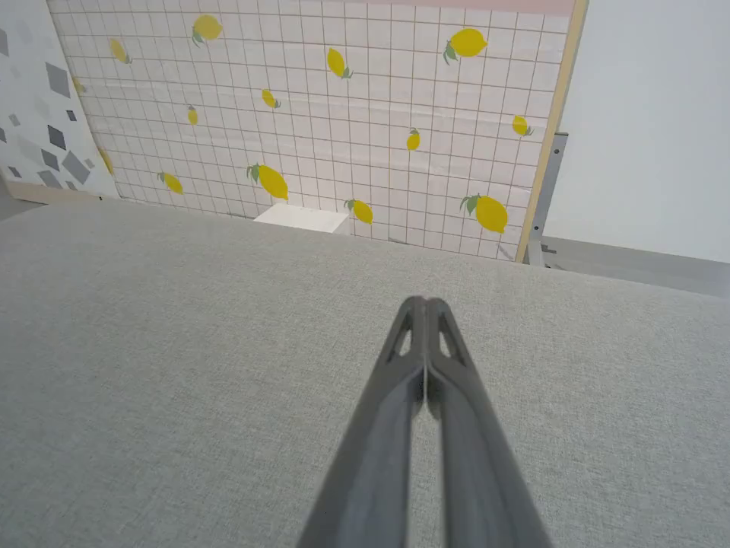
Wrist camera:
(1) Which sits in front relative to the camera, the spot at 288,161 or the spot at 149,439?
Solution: The spot at 149,439
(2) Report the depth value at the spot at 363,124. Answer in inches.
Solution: 34.7 in
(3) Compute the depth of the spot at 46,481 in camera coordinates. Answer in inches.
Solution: 9.2 in
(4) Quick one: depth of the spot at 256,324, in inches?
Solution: 13.0 in
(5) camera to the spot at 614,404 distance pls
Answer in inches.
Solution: 9.8 in
